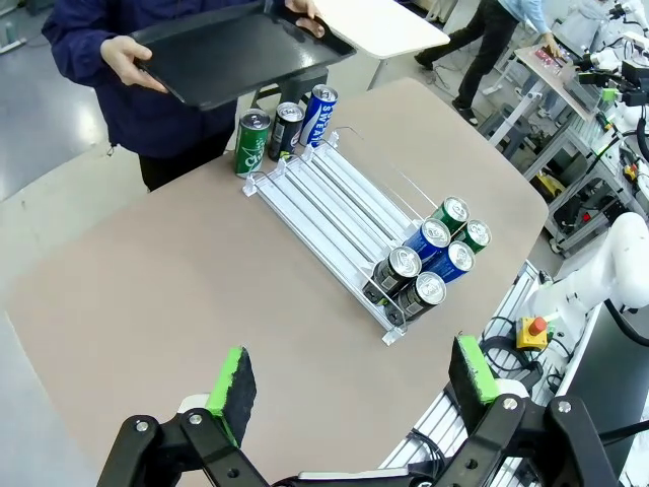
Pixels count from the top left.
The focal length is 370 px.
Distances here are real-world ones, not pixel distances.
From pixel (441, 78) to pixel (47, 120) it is 308.2 cm.
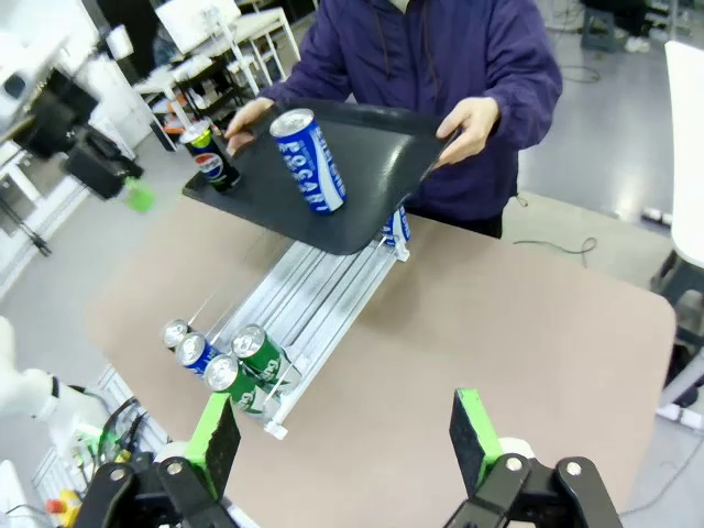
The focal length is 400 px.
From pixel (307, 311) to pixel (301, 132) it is 39.6 cm.
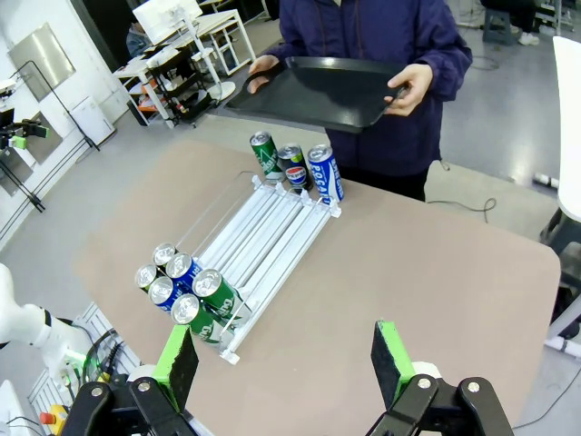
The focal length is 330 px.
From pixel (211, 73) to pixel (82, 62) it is 171.6 cm.
